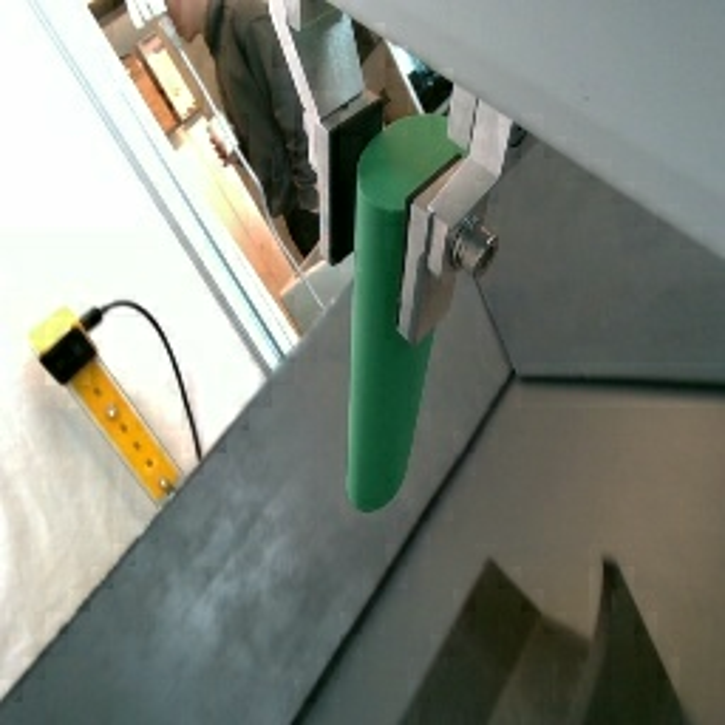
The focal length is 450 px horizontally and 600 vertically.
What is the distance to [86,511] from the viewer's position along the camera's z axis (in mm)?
493

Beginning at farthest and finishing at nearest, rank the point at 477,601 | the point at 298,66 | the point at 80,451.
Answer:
the point at 80,451, the point at 477,601, the point at 298,66

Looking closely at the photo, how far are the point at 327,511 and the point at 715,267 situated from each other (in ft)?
1.127

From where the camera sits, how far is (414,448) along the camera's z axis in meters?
0.451

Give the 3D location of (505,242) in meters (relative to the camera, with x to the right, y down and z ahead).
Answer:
(0.170, -0.104, 0.498)

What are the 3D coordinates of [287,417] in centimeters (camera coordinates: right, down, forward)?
(-7.1, 4.2, 47.7)

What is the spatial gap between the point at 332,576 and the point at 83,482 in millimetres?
302

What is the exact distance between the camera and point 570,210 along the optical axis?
41.9cm

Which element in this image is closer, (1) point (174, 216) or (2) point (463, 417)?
(2) point (463, 417)

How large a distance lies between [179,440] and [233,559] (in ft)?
0.578

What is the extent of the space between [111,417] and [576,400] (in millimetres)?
468

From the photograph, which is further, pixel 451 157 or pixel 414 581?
pixel 414 581

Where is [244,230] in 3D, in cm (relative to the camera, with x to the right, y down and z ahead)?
(-95.6, -88.8, 388.4)

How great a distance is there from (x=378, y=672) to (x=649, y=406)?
0.857 feet

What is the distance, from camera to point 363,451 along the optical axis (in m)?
0.191

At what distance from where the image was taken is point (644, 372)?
1.150ft

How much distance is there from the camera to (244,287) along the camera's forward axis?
0.551 m

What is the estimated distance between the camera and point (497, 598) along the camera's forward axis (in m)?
0.286

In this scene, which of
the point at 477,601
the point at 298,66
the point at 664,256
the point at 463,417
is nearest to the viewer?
the point at 298,66

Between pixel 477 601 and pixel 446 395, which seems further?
pixel 446 395

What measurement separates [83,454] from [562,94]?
557 mm

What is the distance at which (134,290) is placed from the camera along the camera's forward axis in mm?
518

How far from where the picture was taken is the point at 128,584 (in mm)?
416
